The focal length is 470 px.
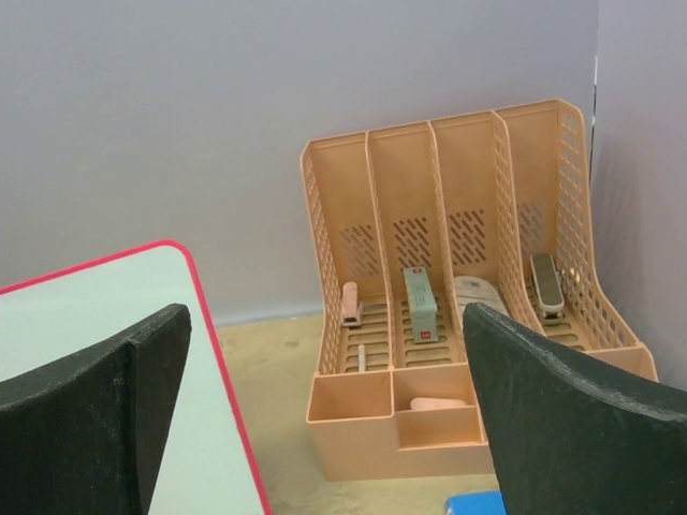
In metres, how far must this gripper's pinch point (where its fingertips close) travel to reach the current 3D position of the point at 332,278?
0.502

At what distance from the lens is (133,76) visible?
0.615m

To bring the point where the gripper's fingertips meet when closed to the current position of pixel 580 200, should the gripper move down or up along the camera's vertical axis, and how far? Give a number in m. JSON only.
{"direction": "up", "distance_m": 0.086}

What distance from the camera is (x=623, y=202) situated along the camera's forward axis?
0.572 metres

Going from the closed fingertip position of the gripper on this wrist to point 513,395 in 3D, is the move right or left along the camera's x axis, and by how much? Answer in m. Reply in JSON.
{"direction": "right", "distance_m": 0.046}

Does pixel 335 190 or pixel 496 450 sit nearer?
pixel 496 450

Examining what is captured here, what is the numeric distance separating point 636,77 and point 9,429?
0.613 m

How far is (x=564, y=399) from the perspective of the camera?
0.286 ft

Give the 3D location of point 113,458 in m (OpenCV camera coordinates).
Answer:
(-0.048, 0.042, 0.095)

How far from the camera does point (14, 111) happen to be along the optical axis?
25.13 inches

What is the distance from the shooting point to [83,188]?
0.688 meters

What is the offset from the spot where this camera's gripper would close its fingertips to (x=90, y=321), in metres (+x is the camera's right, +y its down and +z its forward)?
(-0.214, 0.038, 0.247)

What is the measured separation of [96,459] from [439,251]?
628mm

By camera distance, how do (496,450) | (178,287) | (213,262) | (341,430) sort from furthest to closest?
(213,262) → (341,430) → (178,287) → (496,450)

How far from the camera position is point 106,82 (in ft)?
2.030

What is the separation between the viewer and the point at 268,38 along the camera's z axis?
0.591 meters

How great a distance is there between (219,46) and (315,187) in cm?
21.7

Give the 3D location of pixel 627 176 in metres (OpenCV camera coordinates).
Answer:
(0.335, -0.096, 0.557)

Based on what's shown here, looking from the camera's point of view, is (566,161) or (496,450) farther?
(566,161)

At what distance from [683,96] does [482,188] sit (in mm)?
246

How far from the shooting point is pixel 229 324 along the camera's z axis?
0.777 metres

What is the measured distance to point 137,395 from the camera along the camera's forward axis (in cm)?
10.7

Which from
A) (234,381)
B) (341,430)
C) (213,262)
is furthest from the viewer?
(213,262)

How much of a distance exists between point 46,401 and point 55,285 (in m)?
0.384

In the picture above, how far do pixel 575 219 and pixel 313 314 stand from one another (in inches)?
15.76

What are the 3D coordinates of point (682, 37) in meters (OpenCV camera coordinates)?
(0.301, -0.197, 0.423)
